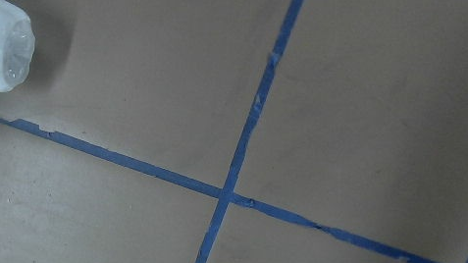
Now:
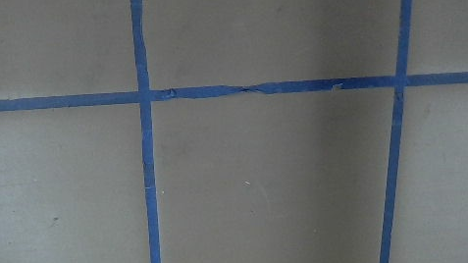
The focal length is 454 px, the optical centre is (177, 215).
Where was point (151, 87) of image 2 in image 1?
[235, 190]
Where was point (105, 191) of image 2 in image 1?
[154, 262]
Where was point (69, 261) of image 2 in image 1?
out of view
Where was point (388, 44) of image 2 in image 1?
[465, 240]
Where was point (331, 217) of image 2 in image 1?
out of view
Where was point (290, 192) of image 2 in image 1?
out of view
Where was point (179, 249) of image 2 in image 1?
out of view
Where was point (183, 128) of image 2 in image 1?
[249, 236]
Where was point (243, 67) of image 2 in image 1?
[325, 206]
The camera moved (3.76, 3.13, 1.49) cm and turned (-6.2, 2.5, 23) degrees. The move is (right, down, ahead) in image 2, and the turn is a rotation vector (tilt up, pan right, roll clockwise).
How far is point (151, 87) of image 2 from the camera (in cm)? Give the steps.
Same point in image 1: (235, 190)
Lens distortion: small
Without the rotation = (235, 190) rotated by (6.2, -2.5, -23) degrees = (192, 125)
Disparity in x = 192 - 151 = 41 px
Pixels from centre = 192 - 177 = 15 px
Depth = (focal length * move right - pixels from centre * move ahead) / disparity = (454 * 3.76 - 15 * 1.49) / 41 = (1707.04 - 22.35) / 41 = 1684.69 / 41 = 41.1 cm
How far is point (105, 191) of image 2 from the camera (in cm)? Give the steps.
Same point in image 1: (154, 262)
Lens distortion: small
Without the rotation = (154, 262) rotated by (6.2, -2.5, -23) degrees = (145, 223)
Disparity in x = 145 - 105 = 40 px
Pixels from centre = 145 - 177 = -32 px
Depth = (focal length * move right - pixels from centre * move ahead) / disparity = (454 * 3.76 - (-32) * 1.49) / 40 = (1707.04 - (-47.68)) / 40 = 1754.72 / 40 = 43.9 cm
